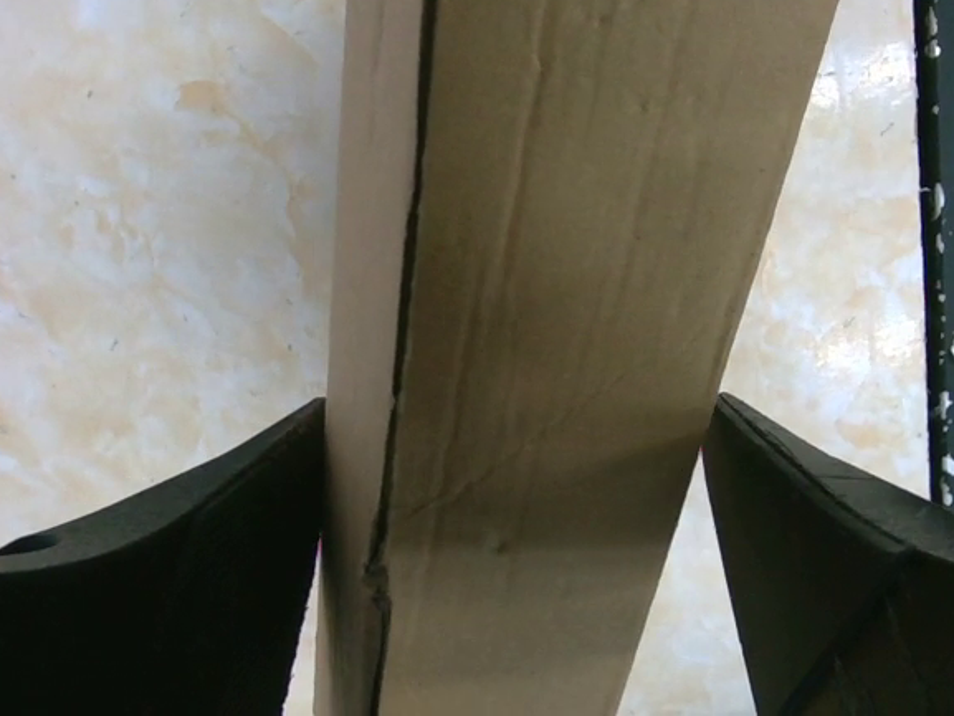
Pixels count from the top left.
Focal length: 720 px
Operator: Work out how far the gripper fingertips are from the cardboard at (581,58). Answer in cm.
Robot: 8.2
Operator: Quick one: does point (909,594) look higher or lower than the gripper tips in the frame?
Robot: lower
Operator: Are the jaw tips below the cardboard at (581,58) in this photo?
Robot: yes
